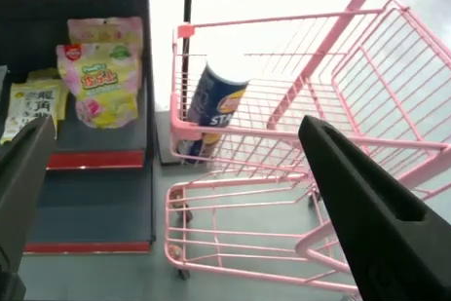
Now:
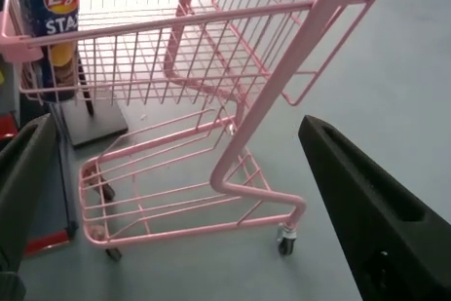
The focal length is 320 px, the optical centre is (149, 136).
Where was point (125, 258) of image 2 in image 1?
[192, 280]
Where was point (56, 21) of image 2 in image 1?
[220, 117]
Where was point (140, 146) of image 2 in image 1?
[225, 182]
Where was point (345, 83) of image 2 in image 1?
hidden
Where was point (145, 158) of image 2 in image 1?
[225, 191]
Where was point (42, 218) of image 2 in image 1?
[130, 227]
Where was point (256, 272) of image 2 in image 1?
out of view
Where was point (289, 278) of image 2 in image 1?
out of view
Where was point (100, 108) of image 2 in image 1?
hidden
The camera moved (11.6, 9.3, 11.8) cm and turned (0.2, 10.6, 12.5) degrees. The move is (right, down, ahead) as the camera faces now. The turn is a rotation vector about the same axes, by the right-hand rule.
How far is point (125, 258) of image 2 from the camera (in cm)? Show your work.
Match in image 1: (192, 280)
Lens distortion: small
With the camera's turn undone = (192, 280) rotated by (-0.2, -10.6, -12.5) degrees = (163, 273)
Shift in x = 163 - 125 = 38 px
Pixels from centre = 163 - 149 = 14 px
Depth = (focal length · move right - pixels from centre · move ahead) / shift = (320 · 11.6 - 14 · 11.8) / 38 = (3712 - 165.2) / 38 = 3546.8 / 38 = 93.3 cm
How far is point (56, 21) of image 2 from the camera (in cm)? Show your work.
Match in image 1: (220, 117)
Lens distortion: small
With the camera's turn undone = (220, 117) rotated by (-0.2, -10.6, -12.5) degrees = (155, 110)
Shift in x = 155 - 56 = 99 px
Pixels from centre = 155 - 149 = 6 px
Depth = (focal length · move right - pixels from centre · move ahead) / shift = (320 · 11.6 - 6 · 11.8) / 99 = (3712 - 70.8) / 99 = 3641.2 / 99 = 36.8 cm
